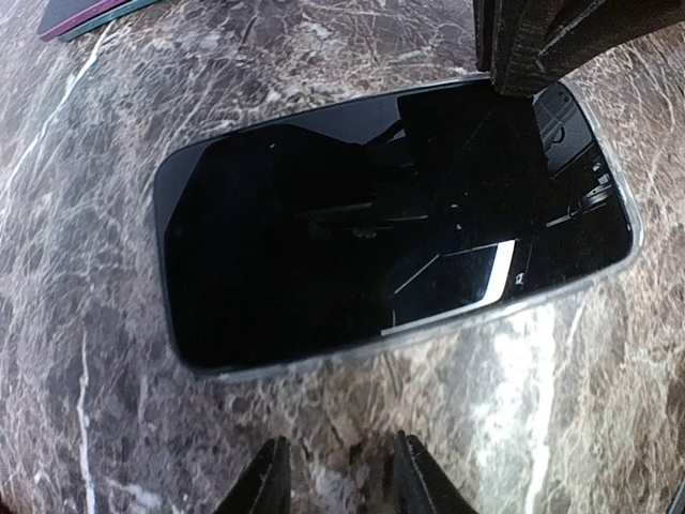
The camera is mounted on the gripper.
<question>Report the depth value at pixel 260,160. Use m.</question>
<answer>0.106 meters.</answer>
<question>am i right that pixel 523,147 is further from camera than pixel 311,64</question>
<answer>No.</answer>
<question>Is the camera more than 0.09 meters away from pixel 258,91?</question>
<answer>Yes.</answer>
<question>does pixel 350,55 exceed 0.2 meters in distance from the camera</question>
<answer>No.</answer>
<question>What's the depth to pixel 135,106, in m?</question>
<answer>0.140 meters.</answer>
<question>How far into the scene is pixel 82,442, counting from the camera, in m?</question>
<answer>0.115 meters.</answer>
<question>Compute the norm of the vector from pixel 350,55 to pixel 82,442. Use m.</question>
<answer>0.191 meters.</answer>
